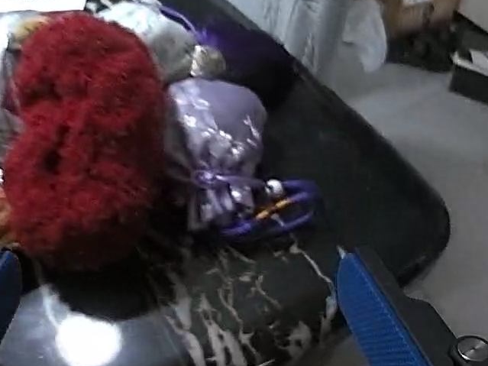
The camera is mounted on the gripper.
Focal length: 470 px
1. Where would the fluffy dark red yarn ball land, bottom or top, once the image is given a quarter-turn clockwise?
top
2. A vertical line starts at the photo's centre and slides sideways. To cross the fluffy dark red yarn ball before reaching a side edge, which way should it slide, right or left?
left
